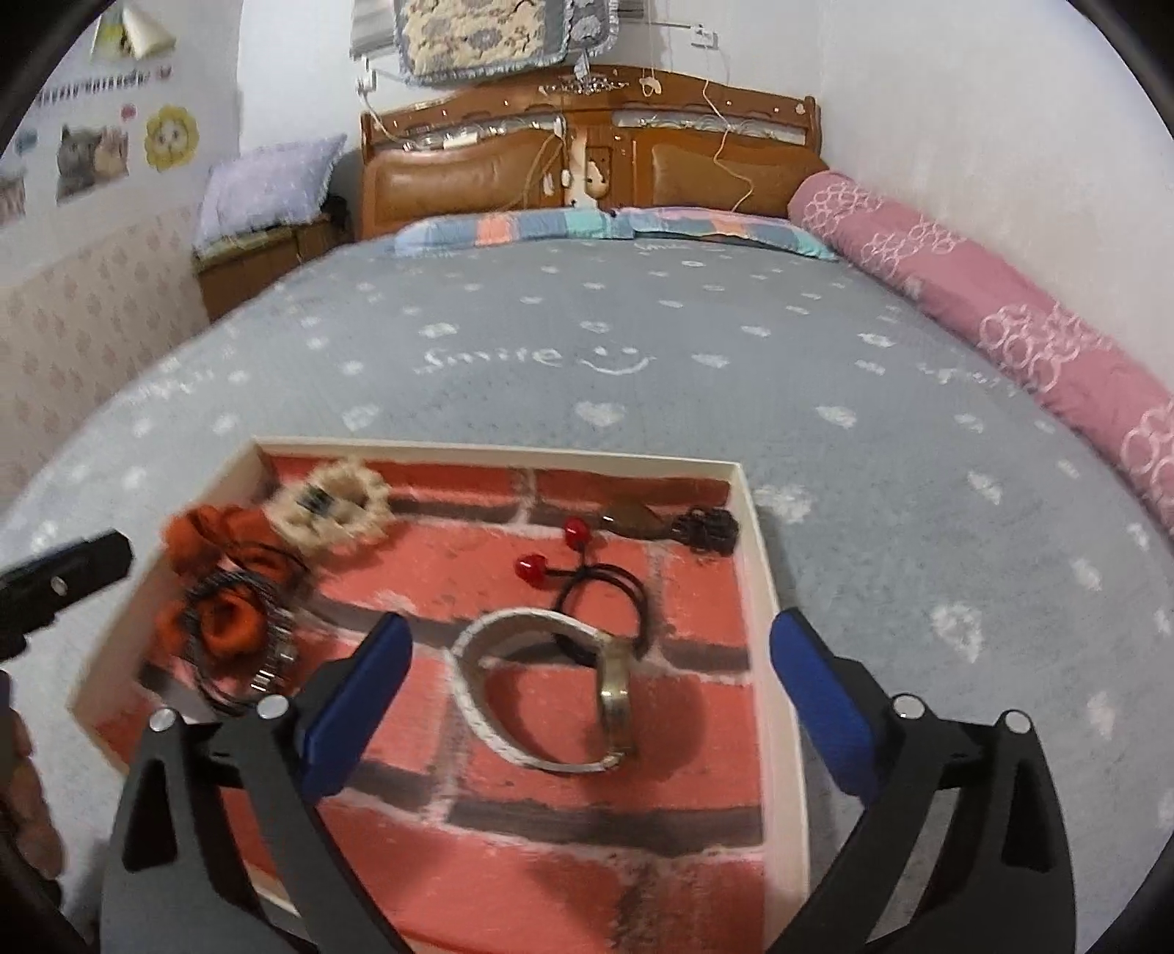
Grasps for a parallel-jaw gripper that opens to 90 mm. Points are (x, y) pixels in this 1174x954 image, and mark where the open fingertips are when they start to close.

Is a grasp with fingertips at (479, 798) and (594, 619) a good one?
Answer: Yes

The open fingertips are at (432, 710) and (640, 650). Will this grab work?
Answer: Yes

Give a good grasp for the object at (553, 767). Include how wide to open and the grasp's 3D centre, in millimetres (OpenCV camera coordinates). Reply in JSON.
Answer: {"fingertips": [[436, 723], [649, 675]], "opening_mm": 85, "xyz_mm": [-17, 84, 156]}

